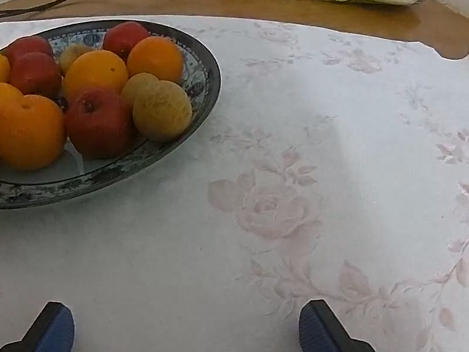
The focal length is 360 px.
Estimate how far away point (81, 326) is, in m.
0.120
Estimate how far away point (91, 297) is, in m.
0.128
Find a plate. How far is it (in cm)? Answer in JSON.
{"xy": [70, 177], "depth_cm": 15.7}
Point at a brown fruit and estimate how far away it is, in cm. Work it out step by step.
Pixel: (162, 113)
Endpoints: (139, 131), (186, 95)
Size in pixels = sqrt((186 - 139)^2 + (131 - 95)^2) = 59 px
Actual size ≈ 2.5 cm
Depth = focal length * actual size / size in pixels = 360 * 2.5 / 59 = 15.3 cm
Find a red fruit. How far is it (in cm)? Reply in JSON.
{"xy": [99, 126], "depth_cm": 14.3}
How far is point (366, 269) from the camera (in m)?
0.130
